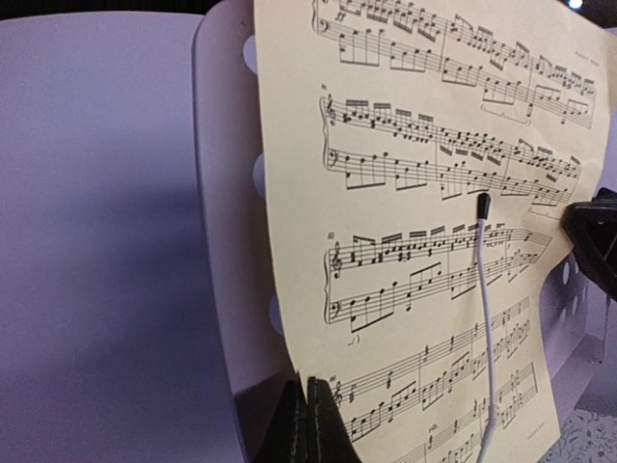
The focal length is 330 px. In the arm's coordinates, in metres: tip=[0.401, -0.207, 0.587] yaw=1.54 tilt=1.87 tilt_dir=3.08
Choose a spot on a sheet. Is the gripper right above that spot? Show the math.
Sheet: pixel (403, 108)
Where the gripper would land: (306, 393)
Offset right in the image ≈ 0.047 m
Offset up in the image ≈ 0.036 m
Image right, in the arm's axes = (cos(yaw), sin(yaw)) = (cos(1.54), sin(1.54)) = (0.031, 1.000)
Image up, in the arm's axes = (-sin(yaw), cos(yaw)) = (-1.000, 0.031)
Move = offset right × image right + offset up × image up = 0.047 × (0.031, 1.000) + 0.036 × (-1.000, 0.031) = (-0.035, 0.048) m
Target = tip + move = (0.401, -0.207) + (-0.035, 0.048) = (0.366, -0.159) m
Length of the move = √((-0.035)² + 0.048²) = 0.059 m
Lined up (within 0.02 m)? 0.059 ≥ 0.02, so no
